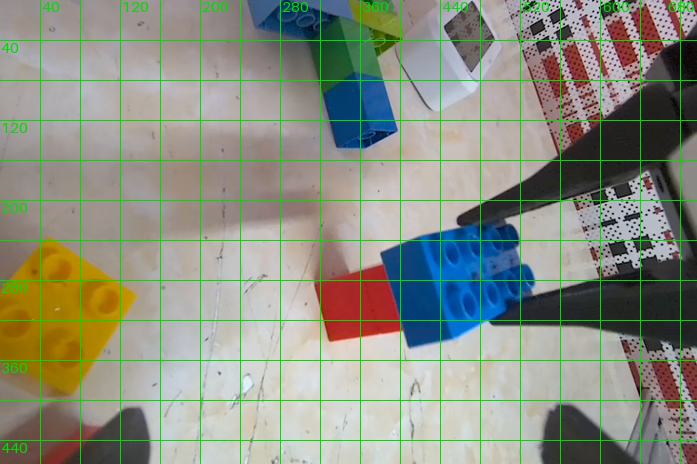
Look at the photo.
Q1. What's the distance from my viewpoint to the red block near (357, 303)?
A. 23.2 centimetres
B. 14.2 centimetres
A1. A

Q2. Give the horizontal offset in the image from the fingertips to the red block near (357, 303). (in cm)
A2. 0.6 centimetres to the right

